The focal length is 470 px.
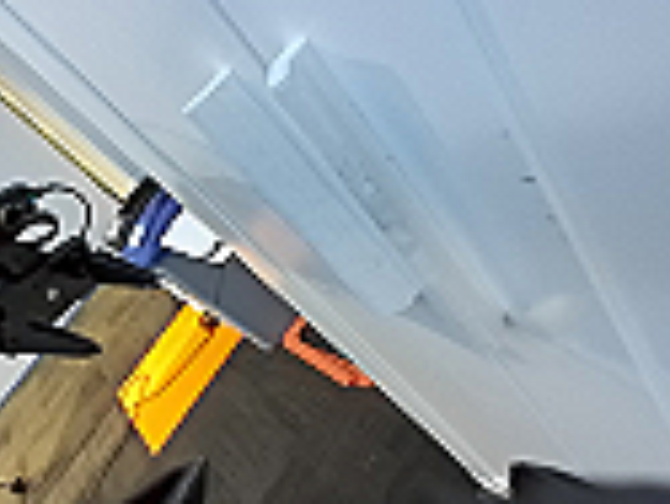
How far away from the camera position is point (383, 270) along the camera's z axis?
1.054 ft

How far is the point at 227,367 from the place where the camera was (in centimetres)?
182.1

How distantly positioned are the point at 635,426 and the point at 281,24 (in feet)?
1.020

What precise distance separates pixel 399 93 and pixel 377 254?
5.53 inches

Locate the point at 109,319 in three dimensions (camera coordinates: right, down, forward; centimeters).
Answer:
(-141.3, 42.2, 278.9)

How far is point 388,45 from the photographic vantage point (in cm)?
17.2

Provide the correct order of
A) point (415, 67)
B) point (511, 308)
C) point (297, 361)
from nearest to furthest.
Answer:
point (415, 67)
point (511, 308)
point (297, 361)

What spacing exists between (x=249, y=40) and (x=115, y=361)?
8.329 feet

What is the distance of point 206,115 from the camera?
0.808ft

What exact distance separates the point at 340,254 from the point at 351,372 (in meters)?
1.197

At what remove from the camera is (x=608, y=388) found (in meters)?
0.289

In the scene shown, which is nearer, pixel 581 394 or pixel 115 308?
pixel 581 394

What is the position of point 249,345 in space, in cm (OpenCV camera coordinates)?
(-34.3, 37.4, 183.4)

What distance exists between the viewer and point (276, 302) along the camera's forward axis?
1696mm

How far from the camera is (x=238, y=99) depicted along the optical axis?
9.71 inches

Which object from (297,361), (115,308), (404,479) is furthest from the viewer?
(115,308)

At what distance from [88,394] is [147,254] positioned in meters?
1.345

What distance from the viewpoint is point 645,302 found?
7.85 inches

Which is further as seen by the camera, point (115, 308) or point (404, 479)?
point (115, 308)

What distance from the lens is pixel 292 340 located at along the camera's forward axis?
5.554 feet

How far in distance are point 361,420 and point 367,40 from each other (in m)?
1.281

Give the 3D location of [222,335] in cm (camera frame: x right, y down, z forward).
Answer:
(-48.6, 35.9, 197.2)

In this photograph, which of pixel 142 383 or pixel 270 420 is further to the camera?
pixel 142 383
